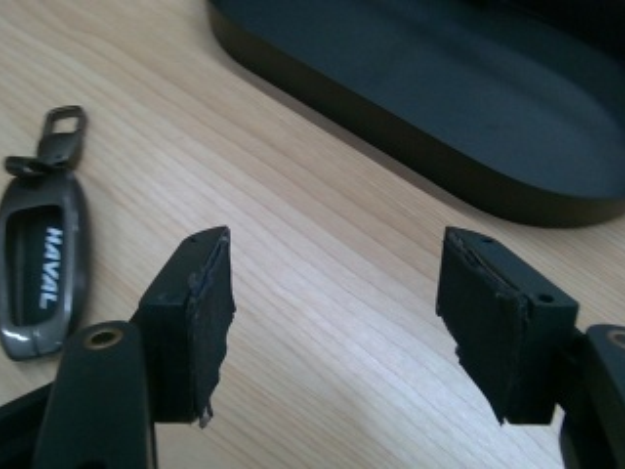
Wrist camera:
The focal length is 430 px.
Taking the fob at (41, 266) as the reference, the point at (215, 198) is farther away by 3.1 cm.
Taking the point at (334, 360) as the reference, the point at (415, 178) is farther away by 4.3 cm.
Taking the point at (385, 143) as the reference, the point at (163, 30) is farther away by 4.5 cm.
Taking the point at (145, 223) as the reference, the point at (502, 106) is farther away by 4.1 cm.
A string stretched from the fob at (41, 266) to the point at (385, 143) would measure 17.1 cm.
The straight-line distance between the point at (145, 223) and the point at (215, 198) is 3.6 cm.
